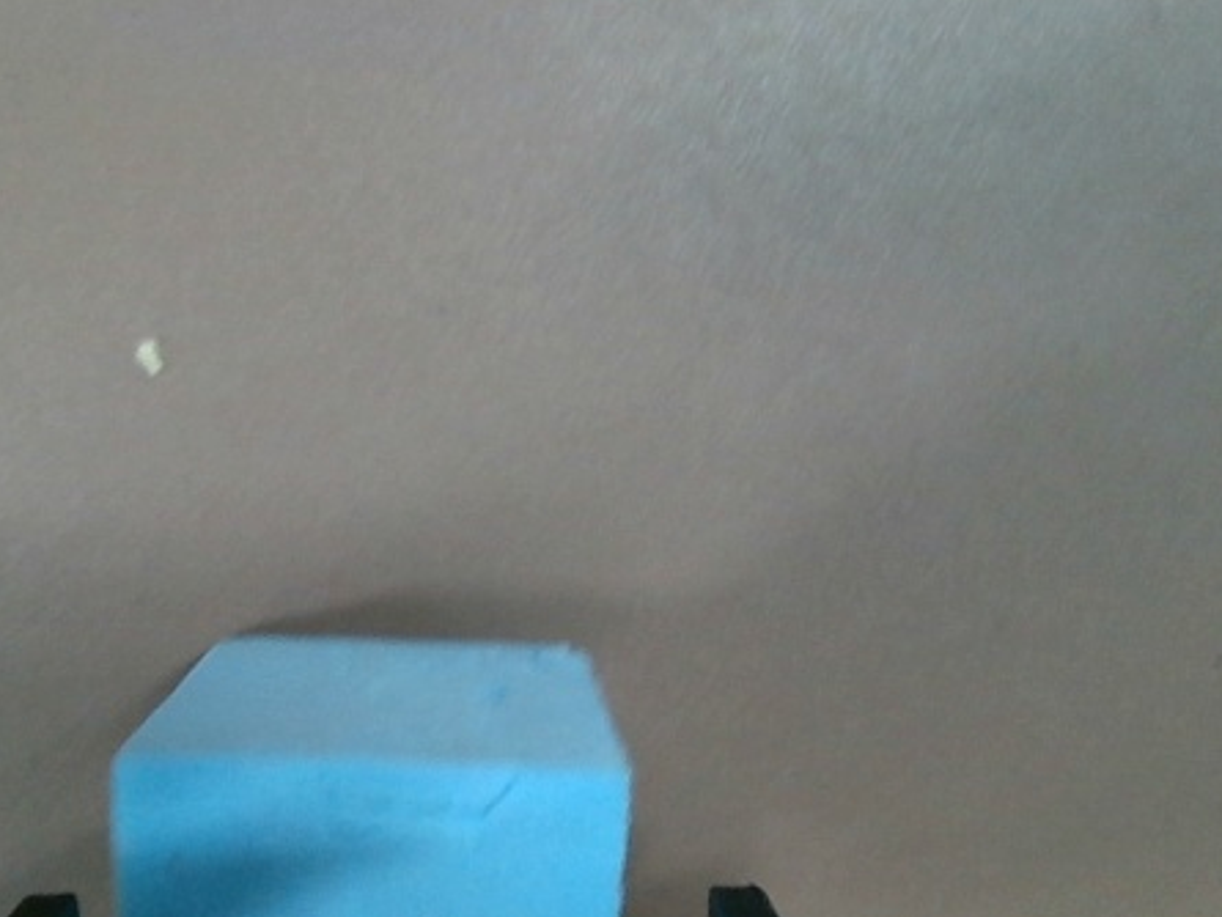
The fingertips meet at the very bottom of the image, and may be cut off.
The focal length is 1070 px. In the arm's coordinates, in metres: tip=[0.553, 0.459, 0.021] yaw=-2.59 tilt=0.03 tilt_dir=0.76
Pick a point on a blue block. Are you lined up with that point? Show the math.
Blue block: at (372, 915)
Where the gripper would land: (398, 909)
Offset right in the image ≈ 0.001 m
Offset up in the image ≈ 0.021 m
Image right, in the arm's axes = (cos(yaw), sin(yaw)) = (cos(-2.59), sin(-2.59)) = (-0.852, -0.524)
Image up, in the arm's axes = (-sin(yaw), cos(yaw)) = (0.524, -0.852)
Move = offset right × image right + offset up × image up = 0.001 × (-0.852, -0.524) + 0.021 × (0.524, -0.852) = (0.010, -0.018) m
Goal = tip + move = (0.553, 0.459) + (0.010, -0.018) = (0.563, 0.441) m
Distance to move = √(0.010² + (-0.018)²) = 0.021 m
Lined up (within 0.02 m)? 0.021 ≥ 0.02, so no
